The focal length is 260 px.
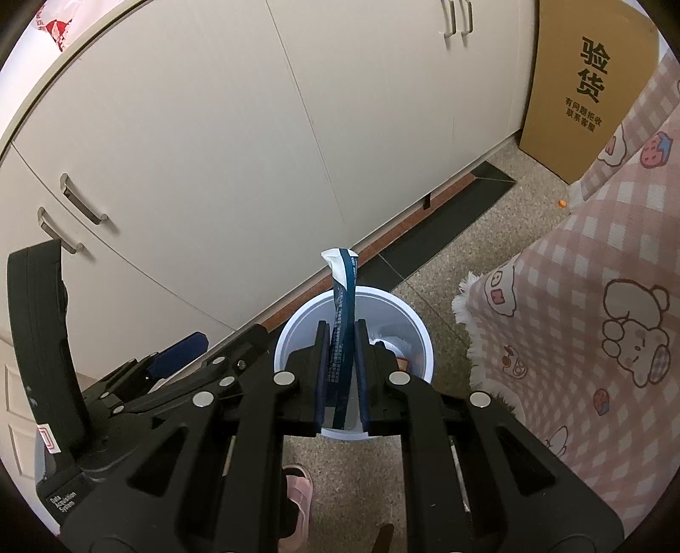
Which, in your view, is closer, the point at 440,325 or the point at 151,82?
the point at 151,82

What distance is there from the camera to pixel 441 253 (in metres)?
0.712

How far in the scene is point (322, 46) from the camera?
11.15 inches

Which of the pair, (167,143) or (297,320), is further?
(297,320)

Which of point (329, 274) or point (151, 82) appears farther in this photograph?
point (329, 274)

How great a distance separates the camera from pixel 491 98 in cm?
57.8

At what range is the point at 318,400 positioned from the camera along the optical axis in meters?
0.073

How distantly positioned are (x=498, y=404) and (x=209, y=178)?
16.00 inches

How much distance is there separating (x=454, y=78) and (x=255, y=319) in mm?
787

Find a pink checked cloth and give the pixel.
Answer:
(574, 298)

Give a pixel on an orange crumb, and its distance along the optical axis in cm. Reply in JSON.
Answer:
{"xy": [562, 203], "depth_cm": 68.6}

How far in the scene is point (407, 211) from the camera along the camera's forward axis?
0.739 m

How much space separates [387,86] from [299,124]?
185 mm

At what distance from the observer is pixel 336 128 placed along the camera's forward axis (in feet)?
1.345

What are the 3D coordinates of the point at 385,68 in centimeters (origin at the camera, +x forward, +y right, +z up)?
(36.3, 7.7, 33.9)

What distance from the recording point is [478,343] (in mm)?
334

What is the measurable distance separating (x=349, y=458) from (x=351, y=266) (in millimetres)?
585

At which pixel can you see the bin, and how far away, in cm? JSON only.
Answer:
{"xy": [407, 312], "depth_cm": 38.8}

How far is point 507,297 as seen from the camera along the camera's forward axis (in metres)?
0.201

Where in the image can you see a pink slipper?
(298, 498)

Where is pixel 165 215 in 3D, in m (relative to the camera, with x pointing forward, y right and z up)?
(0.329, -0.268, 0.072)
